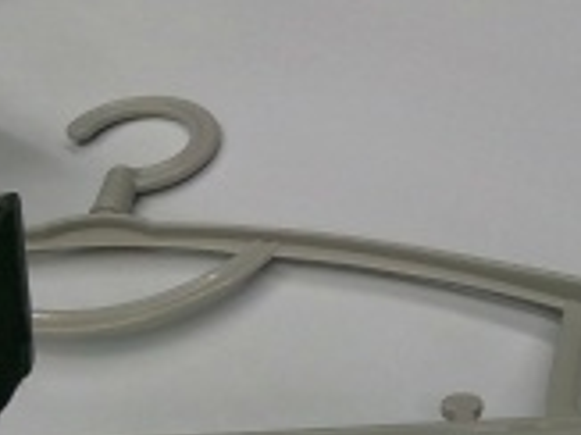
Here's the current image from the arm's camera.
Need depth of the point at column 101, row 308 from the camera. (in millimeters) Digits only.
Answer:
252
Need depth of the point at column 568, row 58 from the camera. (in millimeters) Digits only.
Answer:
341
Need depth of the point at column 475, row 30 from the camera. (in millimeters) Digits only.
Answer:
367
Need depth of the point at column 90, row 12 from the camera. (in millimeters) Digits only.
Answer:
419
